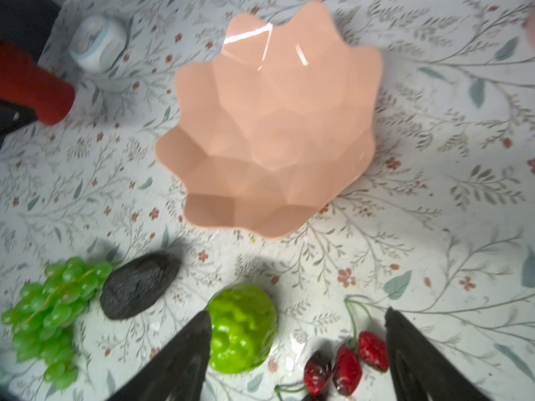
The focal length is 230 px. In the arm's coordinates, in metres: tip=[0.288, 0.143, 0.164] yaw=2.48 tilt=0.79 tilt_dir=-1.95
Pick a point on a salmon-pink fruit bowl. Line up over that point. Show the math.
Salmon-pink fruit bowl: at (270, 144)
Where the gripper would land: (336, 288)
Offset right in the image ~ -0.076 m
Offset up in the image ~ 0.163 m
Image right, in the arm's axes = (cos(yaw), sin(yaw)) = (cos(2.48), sin(2.48)) = (-0.789, 0.614)
Image up, in the arm's axes = (-sin(yaw), cos(yaw)) = (-0.614, -0.789)
Move = offset right * image right + offset up * image up = -0.076 * (-0.789, 0.614) + 0.163 * (-0.614, -0.789) = (-0.040, -0.175) m
New position = tip + move = (0.288, 0.143) + (-0.040, -0.175) = (0.248, -0.032) m
Distance to move = sqrt((-0.040)**2 + (-0.175)**2) = 0.180 m
Already lined up (within 0.02 m)? 0.180 >= 0.02, so no
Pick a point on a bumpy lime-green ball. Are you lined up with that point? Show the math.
Bumpy lime-green ball: at (241, 308)
Where the gripper would land: (336, 288)
Offset right in the image ~ -0.078 m
Offset up in the image ~ -0.012 m
Image right, in the arm's axes = (cos(yaw), sin(yaw)) = (cos(2.48), sin(2.48)) = (-0.789, 0.614)
Image up, in the arm's axes = (-sin(yaw), cos(yaw)) = (-0.614, -0.789)
Move = offset right * image right + offset up * image up = -0.078 * (-0.789, 0.614) + (-0.012) * (-0.614, -0.789) = (0.069, -0.038) m
New position = tip + move = (0.288, 0.143) + (0.069, -0.038) = (0.357, 0.105) m
Distance to move = sqrt(0.069**2 + (-0.038)**2) = 0.079 m
Lined up (within 0.02 m)? 0.079 >= 0.02, so no
